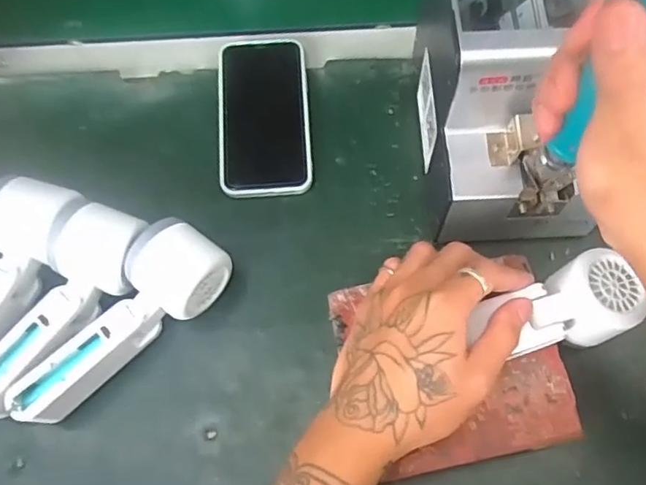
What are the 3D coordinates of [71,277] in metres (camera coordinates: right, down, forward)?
(-0.177, 0.025, 0.413)

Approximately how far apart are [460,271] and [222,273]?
0.18 m

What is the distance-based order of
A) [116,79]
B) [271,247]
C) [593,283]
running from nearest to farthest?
[593,283] < [271,247] < [116,79]

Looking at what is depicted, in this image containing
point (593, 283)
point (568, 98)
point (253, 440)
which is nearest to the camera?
point (568, 98)

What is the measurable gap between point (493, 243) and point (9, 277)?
358mm

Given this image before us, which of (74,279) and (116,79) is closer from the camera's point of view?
(74,279)

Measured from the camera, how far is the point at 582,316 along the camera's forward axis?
361 mm

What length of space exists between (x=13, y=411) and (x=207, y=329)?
0.435 feet

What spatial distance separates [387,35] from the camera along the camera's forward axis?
1.750 feet

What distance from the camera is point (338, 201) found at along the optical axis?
0.46m

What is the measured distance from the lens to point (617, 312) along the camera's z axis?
0.35 metres

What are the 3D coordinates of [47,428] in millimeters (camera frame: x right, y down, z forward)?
(-192, 131, 403)

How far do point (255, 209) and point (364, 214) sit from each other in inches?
3.46

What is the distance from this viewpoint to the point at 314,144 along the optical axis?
18.98 inches

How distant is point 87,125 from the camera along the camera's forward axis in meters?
0.50

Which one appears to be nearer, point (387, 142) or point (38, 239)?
point (38, 239)

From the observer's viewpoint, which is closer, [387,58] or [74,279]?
[74,279]

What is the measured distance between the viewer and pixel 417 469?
345 millimetres

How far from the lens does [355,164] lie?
0.48m

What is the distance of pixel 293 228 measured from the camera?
45.6 centimetres

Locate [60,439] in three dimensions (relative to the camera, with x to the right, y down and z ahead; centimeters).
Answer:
(-18.4, 13.9, 40.4)

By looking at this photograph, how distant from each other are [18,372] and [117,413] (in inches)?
2.78

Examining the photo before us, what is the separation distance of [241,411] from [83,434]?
0.11 meters
